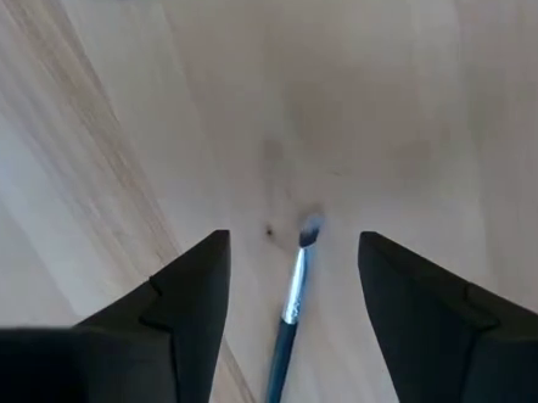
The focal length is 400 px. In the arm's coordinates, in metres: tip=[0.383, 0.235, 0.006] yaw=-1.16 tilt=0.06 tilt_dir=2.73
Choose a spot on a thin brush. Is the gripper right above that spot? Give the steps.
Thin brush: pixel (293, 296)
Spot straight below the gripper: (298, 221)
Gap right in the image ≈ -0.001 m
Gap up in the image ≈ -0.029 m
Image right, in the arm's axes = (cos(yaw), sin(yaw)) = (cos(-1.16), sin(-1.16)) = (0.399, -0.917)
Image up, in the arm's axes = (-sin(yaw), cos(yaw)) = (0.917, 0.399)
Move = gap right × image right + gap up × image up = -0.001 × (0.399, -0.917) + (-0.029) × (0.917, 0.399) = (-0.027, -0.011) m
New position = tip + move = (0.383, 0.235) + (-0.027, -0.011) = (0.356, 0.224) m
Distance to move = √((-0.027)² + (-0.011)²) = 0.029 m
Lined up (within 0.02 m)? 0.029 ≥ 0.02, so no
